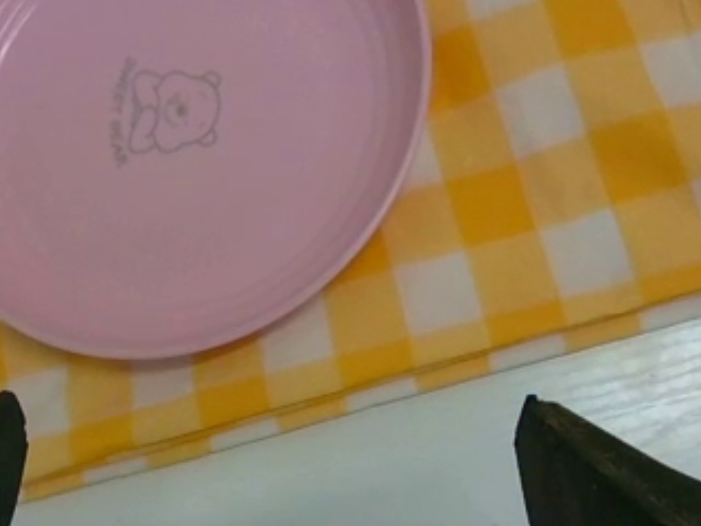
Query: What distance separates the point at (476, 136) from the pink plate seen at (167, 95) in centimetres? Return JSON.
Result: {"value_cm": 11.9}
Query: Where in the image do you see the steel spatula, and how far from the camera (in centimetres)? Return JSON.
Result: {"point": null, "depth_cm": null}
